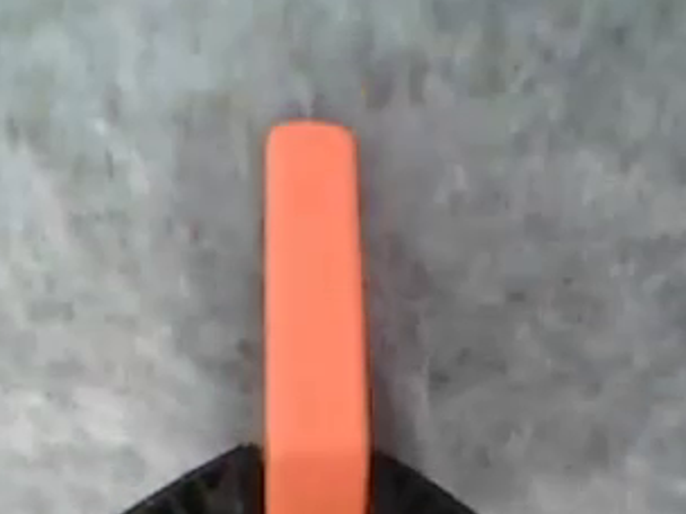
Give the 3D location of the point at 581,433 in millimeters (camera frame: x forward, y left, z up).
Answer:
(120, -28, -21)

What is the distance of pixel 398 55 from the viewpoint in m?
0.11

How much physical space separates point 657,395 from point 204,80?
0.06 meters

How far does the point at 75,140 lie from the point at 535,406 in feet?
0.20

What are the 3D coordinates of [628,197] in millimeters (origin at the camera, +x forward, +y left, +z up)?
(111, -30, 6)

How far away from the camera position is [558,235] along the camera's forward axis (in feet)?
0.37

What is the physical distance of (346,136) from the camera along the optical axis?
10.6cm

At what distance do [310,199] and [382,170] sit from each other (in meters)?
0.01

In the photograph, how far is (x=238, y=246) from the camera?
114mm

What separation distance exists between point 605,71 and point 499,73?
0.42 inches

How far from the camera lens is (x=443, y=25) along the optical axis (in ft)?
0.35

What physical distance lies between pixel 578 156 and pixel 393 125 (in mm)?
20

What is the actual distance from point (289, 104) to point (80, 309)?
1.34 inches

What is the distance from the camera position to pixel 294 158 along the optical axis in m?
0.10

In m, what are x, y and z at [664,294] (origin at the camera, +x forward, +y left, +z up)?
(0.114, -0.035, -0.004)

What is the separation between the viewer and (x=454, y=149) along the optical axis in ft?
0.36

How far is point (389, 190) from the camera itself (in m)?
0.11

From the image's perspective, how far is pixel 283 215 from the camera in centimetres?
10.4
